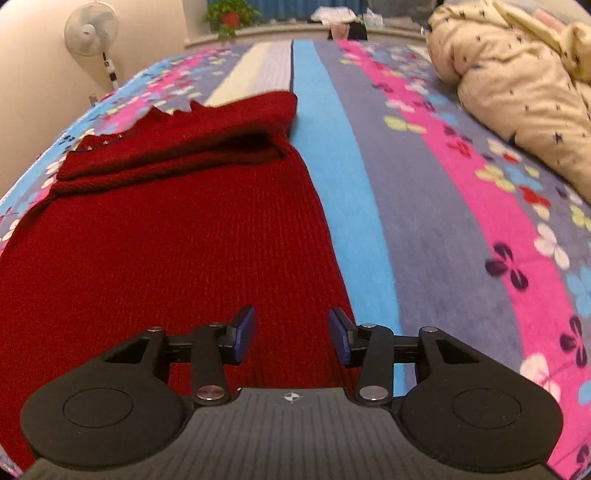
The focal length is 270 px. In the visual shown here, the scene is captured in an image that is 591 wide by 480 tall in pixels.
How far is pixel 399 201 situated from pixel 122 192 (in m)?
0.352

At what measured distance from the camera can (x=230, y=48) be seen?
110.8 centimetres

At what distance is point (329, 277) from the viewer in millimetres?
216

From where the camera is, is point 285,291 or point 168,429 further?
point 285,291

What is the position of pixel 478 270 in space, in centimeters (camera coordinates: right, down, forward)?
(18.2, 2.2, 22.6)

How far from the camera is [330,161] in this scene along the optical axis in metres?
0.350

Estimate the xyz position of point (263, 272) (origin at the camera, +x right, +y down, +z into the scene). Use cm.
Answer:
(-2.3, 2.0, 22.6)

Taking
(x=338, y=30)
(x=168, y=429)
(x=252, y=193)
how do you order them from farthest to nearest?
(x=338, y=30)
(x=252, y=193)
(x=168, y=429)

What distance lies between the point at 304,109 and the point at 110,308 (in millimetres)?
459

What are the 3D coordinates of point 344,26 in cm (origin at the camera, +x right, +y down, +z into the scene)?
(34.8, -146.9, 138.4)

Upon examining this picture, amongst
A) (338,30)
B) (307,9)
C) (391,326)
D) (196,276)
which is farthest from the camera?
(307,9)

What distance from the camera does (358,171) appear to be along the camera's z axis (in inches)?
13.07

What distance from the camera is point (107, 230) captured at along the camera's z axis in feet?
0.902

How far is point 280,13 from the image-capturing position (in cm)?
174.9

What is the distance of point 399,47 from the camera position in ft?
3.503

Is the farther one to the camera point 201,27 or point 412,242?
point 201,27

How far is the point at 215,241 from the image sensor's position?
0.826 feet

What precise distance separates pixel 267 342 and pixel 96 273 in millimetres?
197

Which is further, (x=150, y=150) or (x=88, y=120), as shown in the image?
(x=88, y=120)

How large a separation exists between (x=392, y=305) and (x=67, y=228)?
0.402 meters

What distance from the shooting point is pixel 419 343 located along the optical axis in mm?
85

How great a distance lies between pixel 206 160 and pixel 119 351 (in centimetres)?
30.0
